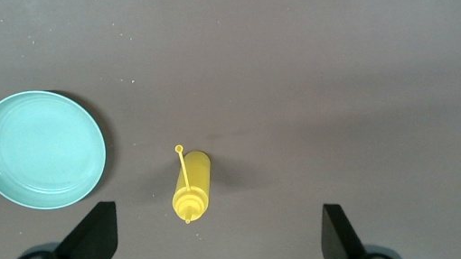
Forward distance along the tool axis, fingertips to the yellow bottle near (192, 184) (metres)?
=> Looks like 0.295 metres.
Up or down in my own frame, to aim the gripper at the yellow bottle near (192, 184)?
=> Move the gripper down.
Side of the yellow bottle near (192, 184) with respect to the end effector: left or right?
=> My answer: left.
